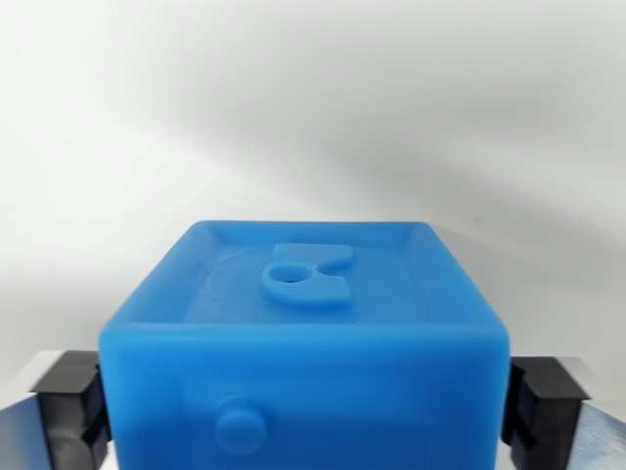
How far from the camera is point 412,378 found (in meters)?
0.068

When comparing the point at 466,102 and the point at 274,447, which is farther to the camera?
the point at 466,102

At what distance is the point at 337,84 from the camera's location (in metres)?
0.100

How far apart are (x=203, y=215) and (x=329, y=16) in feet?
0.158

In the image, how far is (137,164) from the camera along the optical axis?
4.13 inches

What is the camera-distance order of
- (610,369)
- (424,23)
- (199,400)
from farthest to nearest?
(610,369), (424,23), (199,400)

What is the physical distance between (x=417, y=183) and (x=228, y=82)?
44 millimetres

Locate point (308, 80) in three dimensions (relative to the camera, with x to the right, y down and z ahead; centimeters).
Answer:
(-0.2, -3.1, 9.9)

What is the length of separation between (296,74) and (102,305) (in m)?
0.068

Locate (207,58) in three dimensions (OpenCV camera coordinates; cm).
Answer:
(-2.2, -3.5, 9.8)

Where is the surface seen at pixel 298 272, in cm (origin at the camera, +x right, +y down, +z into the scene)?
(-0.4, 0.6, 8.7)

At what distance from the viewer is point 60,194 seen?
10.7 centimetres

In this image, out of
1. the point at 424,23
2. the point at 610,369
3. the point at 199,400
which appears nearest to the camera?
the point at 199,400

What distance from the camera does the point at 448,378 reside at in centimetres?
6.8

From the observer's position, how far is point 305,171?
0.105 metres

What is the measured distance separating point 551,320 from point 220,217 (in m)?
0.079

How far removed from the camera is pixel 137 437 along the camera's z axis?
7.0cm

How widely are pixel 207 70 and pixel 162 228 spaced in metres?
0.035

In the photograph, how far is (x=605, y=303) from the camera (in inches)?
4.45

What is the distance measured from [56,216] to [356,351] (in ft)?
0.254

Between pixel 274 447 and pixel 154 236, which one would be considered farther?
pixel 154 236

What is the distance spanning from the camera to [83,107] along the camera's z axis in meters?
0.101
